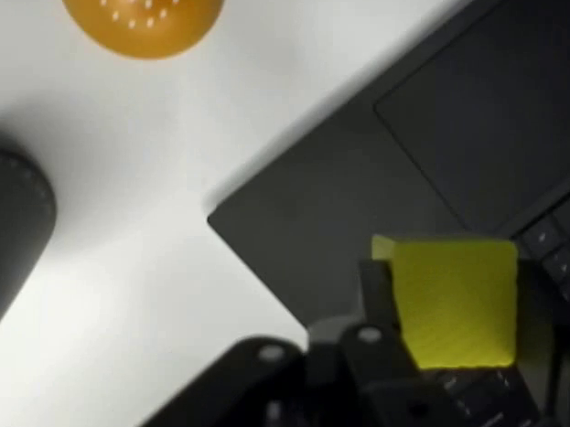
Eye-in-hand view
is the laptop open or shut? The laptop is open.
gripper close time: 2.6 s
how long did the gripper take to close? The gripper took 2.6 s to close.
Which is closer: the yellow block at (456, 306), the point at (148, 325)? the yellow block at (456, 306)
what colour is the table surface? The table surface is white.
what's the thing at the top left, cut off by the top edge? a rounded item with white dots
